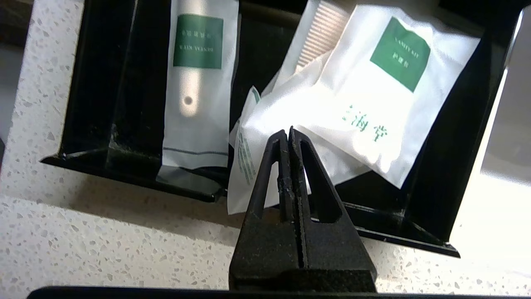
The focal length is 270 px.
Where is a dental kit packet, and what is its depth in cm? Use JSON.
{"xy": [196, 83], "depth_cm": 15.4}
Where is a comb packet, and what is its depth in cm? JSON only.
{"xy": [321, 33], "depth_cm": 14.8}
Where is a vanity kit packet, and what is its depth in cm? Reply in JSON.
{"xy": [373, 91], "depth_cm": 14.3}
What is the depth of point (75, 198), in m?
0.177
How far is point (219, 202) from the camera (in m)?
0.182
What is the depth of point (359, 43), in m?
0.140
